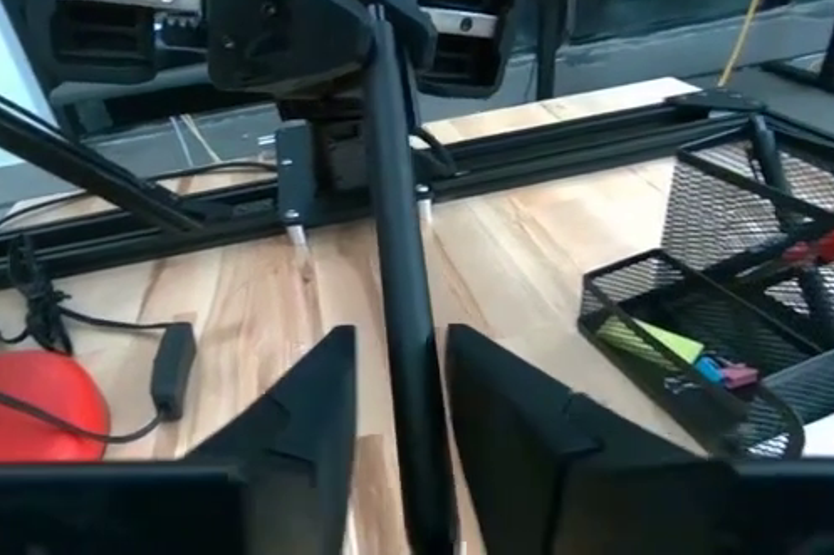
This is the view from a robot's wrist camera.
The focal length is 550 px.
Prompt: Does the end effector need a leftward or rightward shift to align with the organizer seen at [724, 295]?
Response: To reach the organizer seen at [724, 295], the hand has to go right.

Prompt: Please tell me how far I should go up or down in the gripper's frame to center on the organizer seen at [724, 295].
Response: The up/down move of the end effector in its own frame that lines it up with the organizer seen at [724, 295] is 67 mm down.

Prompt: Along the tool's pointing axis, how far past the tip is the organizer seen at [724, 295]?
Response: Counting only the direction the gripper points, the organizer seen at [724, 295] is ahead of the jaw tips by 166 mm.

